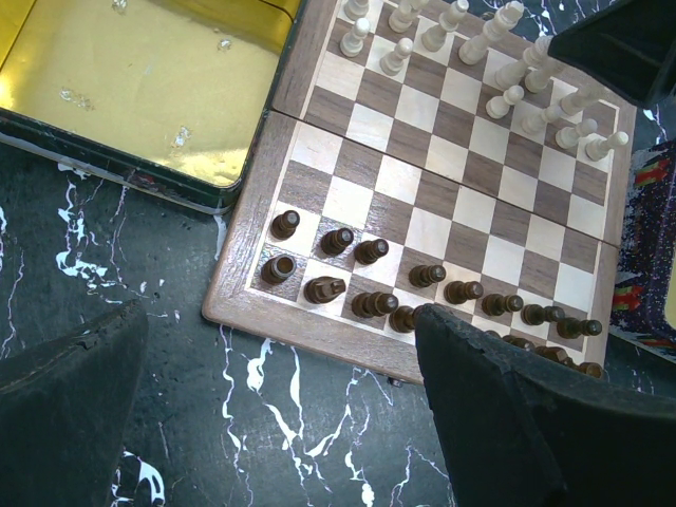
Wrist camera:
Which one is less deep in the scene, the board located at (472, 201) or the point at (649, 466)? The point at (649, 466).
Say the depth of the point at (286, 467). Approximately 29.1 cm.
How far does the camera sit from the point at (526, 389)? Approximately 8.5 cm.
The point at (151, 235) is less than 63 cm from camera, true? Yes.
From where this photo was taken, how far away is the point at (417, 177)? Approximately 33.0 cm.
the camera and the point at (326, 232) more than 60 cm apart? No.
